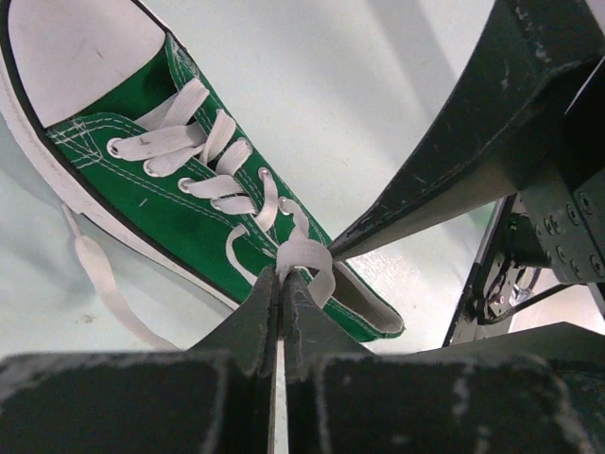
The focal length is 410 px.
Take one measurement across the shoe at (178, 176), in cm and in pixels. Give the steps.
Actual size ≈ 8.1 cm
Opposite edges: (108, 233), (239, 127)
Apparent size = √((239 − 108)² + (233 − 127)²) = 169 px
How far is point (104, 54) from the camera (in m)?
0.17
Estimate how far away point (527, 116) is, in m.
0.08
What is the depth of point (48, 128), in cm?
16.6
